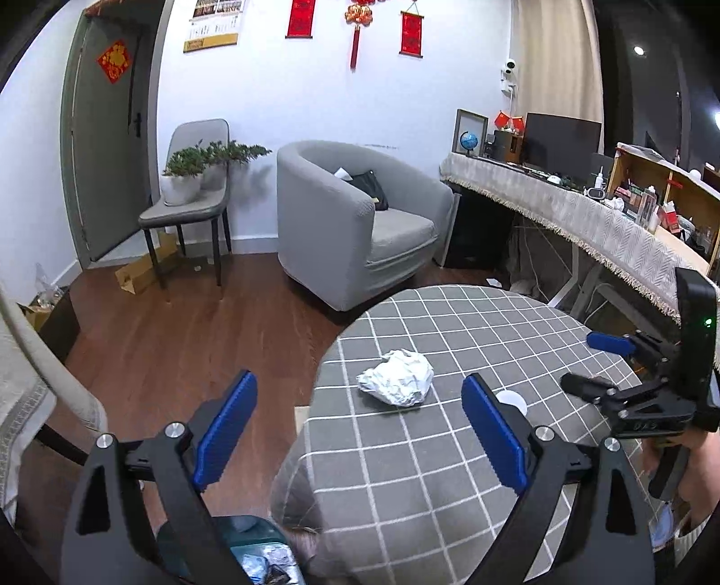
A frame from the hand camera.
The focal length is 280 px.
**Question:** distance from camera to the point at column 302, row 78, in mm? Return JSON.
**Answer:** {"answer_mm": 1096}

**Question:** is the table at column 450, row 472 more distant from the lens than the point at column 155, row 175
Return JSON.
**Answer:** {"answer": false}

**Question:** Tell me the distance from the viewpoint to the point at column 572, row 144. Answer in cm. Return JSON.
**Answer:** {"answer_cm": 95.1}

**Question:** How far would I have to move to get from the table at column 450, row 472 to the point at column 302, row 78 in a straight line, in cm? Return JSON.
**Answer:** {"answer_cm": 163.1}

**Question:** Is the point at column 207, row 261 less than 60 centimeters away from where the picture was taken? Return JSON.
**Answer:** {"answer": false}

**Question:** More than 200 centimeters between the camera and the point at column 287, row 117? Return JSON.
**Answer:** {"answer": false}

